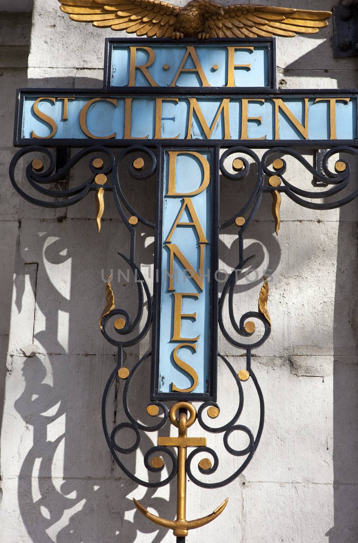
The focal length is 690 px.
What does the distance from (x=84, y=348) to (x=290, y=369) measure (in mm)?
996

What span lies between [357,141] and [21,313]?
1837 millimetres

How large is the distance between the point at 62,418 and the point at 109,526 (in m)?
0.54

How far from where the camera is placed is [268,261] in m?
3.46

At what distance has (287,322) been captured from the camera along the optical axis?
11.0ft

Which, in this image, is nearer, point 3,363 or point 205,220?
point 205,220

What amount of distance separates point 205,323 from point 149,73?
1314mm

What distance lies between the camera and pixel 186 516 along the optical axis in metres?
3.12

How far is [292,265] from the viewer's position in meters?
3.45

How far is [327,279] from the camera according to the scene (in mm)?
3422

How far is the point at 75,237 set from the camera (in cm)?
351

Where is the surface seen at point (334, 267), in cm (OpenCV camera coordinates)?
(78, -2, 344)

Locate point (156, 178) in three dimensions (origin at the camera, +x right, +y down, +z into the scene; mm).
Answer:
(-110, -452, 3350)

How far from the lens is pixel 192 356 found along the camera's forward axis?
121 inches

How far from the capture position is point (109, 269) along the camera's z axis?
3.46 m

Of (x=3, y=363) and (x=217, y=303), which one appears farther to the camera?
(x=3, y=363)

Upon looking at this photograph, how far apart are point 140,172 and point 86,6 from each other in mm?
942

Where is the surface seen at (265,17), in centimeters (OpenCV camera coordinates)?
(44, -130, 354)

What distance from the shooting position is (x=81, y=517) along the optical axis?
3.12 m

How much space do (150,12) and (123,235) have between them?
3.81ft
